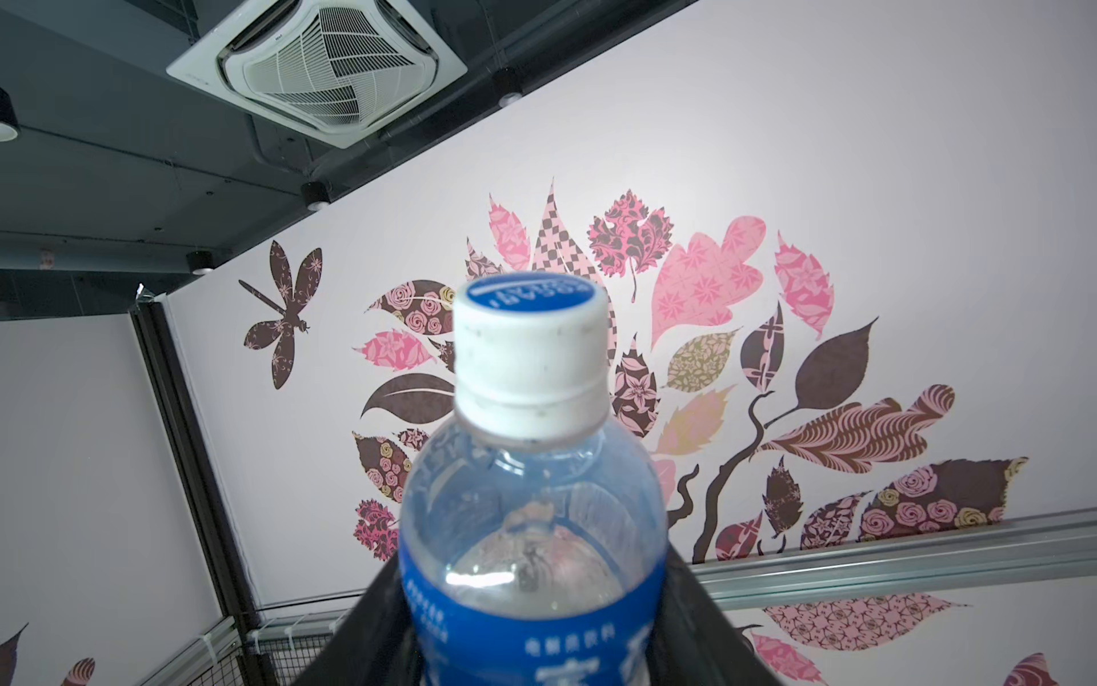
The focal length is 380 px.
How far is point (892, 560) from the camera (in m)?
0.339
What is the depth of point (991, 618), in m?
0.361
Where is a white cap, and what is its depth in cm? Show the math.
Position in the image: (531, 332)
Endpoints: (456, 357), (605, 356)
Span in the image = sqrt((605 - 456)^2 + (357 - 356)^2) = 149 px
Actual span ≈ 2.7 cm
Depth = focal length * actual span / span in the image = 380 * 2.7 / 149 = 6.9 cm
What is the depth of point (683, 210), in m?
0.392
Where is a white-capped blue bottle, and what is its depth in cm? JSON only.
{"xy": [512, 610], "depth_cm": 5.9}
